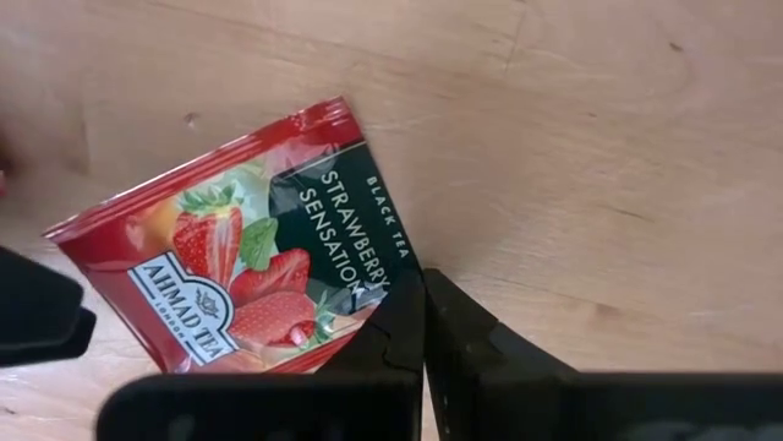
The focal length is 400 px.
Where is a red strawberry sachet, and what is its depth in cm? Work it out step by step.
Pixel: (242, 257)
Edges: (126, 324), (390, 201)
Size in pixels = sqrt((390 - 126)^2 + (324 - 201)^2) = 291 px
True size ≈ 7.6 cm
Distance from the camera = focal length * true size / size in pixels = 400 * 7.6 / 291 = 10.4 cm
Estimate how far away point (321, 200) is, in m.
0.09
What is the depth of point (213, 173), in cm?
9.3
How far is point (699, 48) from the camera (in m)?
0.08
